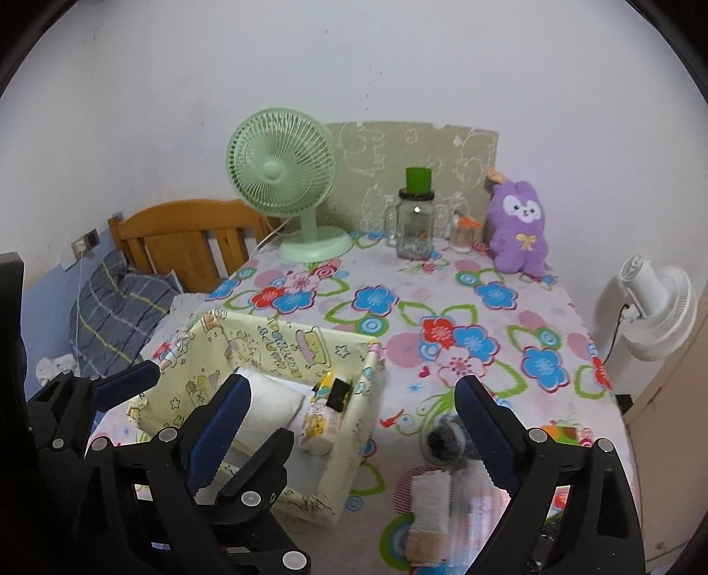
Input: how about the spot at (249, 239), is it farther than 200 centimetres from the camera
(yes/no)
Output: No.
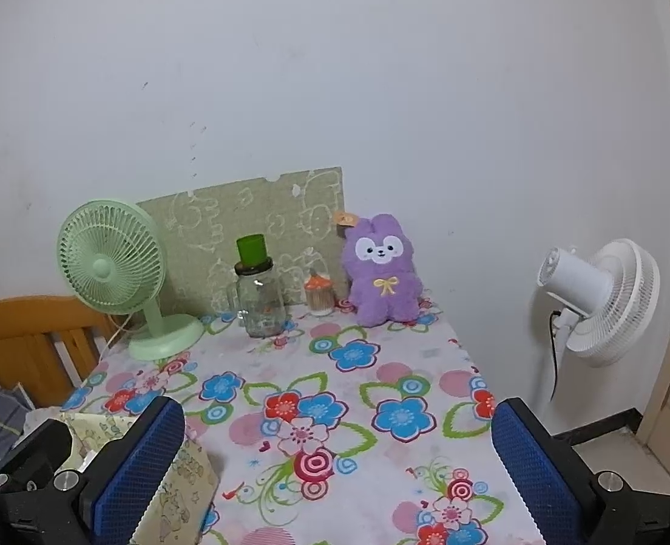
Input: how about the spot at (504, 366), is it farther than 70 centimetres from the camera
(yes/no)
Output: Yes.
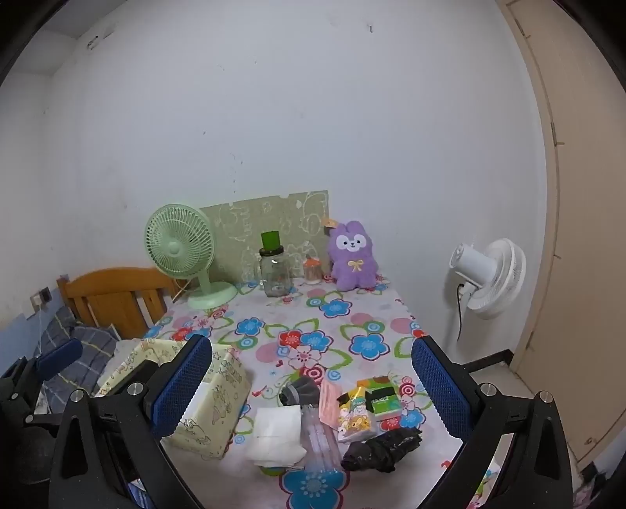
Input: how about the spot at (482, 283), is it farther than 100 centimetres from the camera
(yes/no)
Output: No.
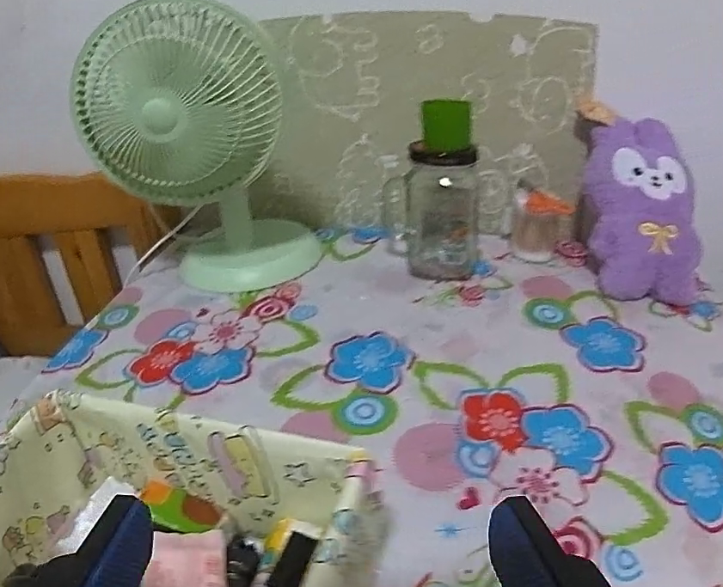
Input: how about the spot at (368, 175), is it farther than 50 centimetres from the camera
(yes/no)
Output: Yes.
